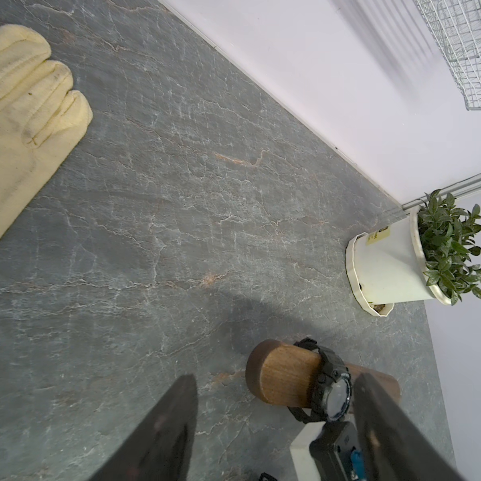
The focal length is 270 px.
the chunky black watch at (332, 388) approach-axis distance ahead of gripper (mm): 106
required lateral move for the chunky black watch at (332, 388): right
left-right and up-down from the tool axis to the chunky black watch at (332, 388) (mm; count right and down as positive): 59, 147
